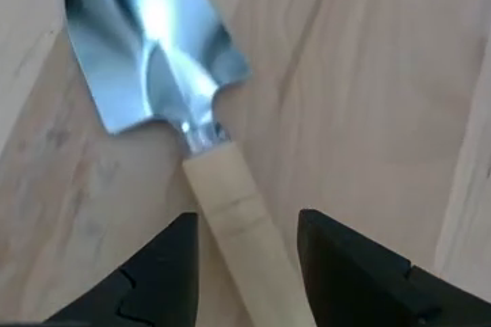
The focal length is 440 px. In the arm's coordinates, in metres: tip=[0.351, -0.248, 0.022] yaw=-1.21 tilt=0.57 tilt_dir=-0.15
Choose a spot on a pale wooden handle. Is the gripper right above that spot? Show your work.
Pale wooden handle: pixel (240, 227)
Where the gripper would land: (221, 224)
Offset right in the picture ≈ 0.006 m
Offset up in the picture ≈ -0.001 m
Picture right, in the arm's axes = (cos(yaw), sin(yaw)) = (cos(-1.21), sin(-1.21)) = (0.353, -0.936)
Picture up, in the arm's axes = (-sin(yaw), cos(yaw)) = (0.936, 0.353)
Move = offset right · picture right + offset up · picture up = 0.006 · (0.353, -0.936) + (-0.001) · (0.936, 0.353) = (0.001, -0.006) m
Goal = tip + move = (0.351, -0.248) + (0.001, -0.006) = (0.352, -0.254) m
Length of the move = √(0.001² + (-0.006)²) = 0.006 m
Lined up (within 0.02 m)? 0.006 < 0.02, so yes
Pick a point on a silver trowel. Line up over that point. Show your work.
Silver trowel: pixel (149, 44)
Where the gripper would land: (221, 224)
Offset right in the picture ≈ -0.020 m
Offset up in the picture ≈ 0.054 m
Picture right, in the arm's axes = (cos(yaw), sin(yaw)) = (cos(-1.21), sin(-1.21)) = (0.353, -0.936)
Picture up, in the arm's axes = (-sin(yaw), cos(yaw)) = (0.936, 0.353)
Move = offset right · picture right + offset up · picture up = -0.020 · (0.353, -0.936) + 0.054 · (0.936, 0.353) = (0.043, 0.038) m
Goal = tip + move = (0.351, -0.248) + (0.043, 0.038) = (0.394, -0.210) m
Length of the move = √(0.043² + 0.038²) = 0.057 m
Lined up already (within 0.02 m)? 0.057 ≥ 0.02, so no
